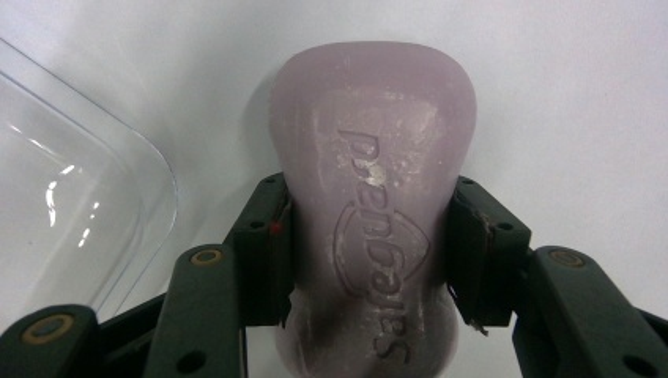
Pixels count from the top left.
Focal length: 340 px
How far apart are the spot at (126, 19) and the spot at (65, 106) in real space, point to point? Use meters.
It comes to 0.032m.
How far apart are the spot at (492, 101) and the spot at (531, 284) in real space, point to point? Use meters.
It comes to 0.059m.
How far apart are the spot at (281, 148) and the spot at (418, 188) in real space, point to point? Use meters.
It comes to 0.029m.
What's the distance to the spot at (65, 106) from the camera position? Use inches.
It's about 4.0in away.
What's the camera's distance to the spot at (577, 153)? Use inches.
4.2in.
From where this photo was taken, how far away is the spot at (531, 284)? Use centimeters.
Looks like 6.6cm.
